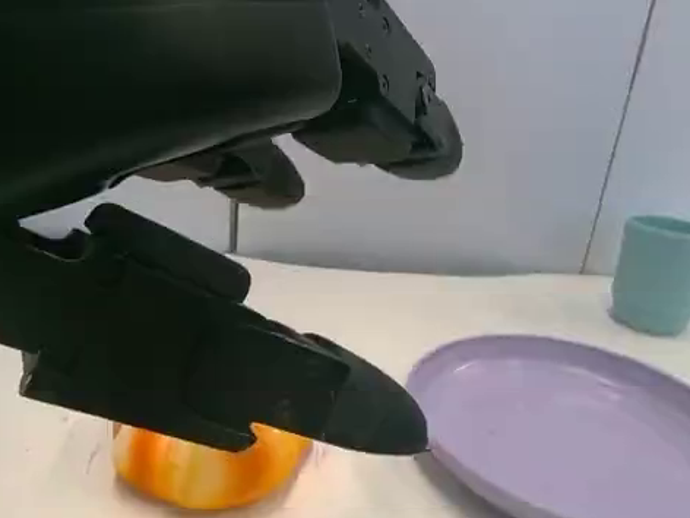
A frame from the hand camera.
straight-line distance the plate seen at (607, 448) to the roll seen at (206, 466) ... 0.24 m
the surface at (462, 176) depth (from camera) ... 0.62 m
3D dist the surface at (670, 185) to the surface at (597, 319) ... 0.20 m
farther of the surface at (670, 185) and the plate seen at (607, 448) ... The surface at (670, 185)
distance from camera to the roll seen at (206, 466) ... 0.28 m
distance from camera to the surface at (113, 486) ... 0.30 m
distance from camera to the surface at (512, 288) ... 0.62 m
